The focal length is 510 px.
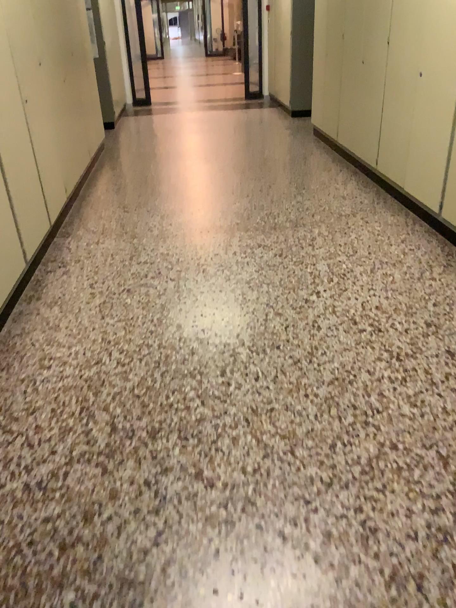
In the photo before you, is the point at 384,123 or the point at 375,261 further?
the point at 384,123

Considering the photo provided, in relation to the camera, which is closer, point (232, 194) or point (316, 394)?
point (316, 394)

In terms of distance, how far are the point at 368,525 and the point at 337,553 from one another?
0.14 meters

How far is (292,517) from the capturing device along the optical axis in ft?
5.12

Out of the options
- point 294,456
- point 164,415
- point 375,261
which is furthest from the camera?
point 375,261

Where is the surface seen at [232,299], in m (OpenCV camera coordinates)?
(0.03, 0.01, 2.78)

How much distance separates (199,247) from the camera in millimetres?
3449

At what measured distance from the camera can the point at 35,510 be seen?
5.29ft

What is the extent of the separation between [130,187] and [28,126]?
161 centimetres

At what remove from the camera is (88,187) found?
4770 mm

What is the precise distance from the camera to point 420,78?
11.2ft

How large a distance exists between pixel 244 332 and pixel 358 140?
9.59 ft

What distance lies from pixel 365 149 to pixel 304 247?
1.65 metres

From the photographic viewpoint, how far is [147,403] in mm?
2045

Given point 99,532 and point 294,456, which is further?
point 294,456

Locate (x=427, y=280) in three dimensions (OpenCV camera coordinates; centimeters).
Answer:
(115, -10, 289)

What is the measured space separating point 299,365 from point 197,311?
2.27 feet

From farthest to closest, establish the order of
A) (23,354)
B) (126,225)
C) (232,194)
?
(232,194)
(126,225)
(23,354)

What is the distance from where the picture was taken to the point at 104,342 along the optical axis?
2.46 meters

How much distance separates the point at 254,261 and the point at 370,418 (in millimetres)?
1505

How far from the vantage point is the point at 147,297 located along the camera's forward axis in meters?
2.85

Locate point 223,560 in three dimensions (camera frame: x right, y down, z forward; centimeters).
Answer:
(-1, 75, 144)

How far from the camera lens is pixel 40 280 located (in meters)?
3.08
